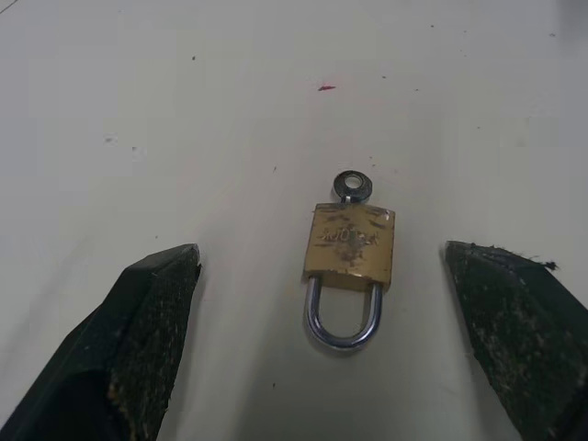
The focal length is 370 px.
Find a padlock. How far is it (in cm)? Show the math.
Pixel: (350, 248)
Edge pixels: (306, 257), (392, 264)
Size in the image = √((392 − 306)² + (264 − 257)²) = 86 px
Physical size ≈ 2.3 cm
Distance from the camera = focal length × physical size ÷ size in the image = 370 × 2.3 ÷ 86 = 9.9 cm
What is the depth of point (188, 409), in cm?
8.8
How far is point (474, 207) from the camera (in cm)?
11.2
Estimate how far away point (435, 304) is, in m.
0.098
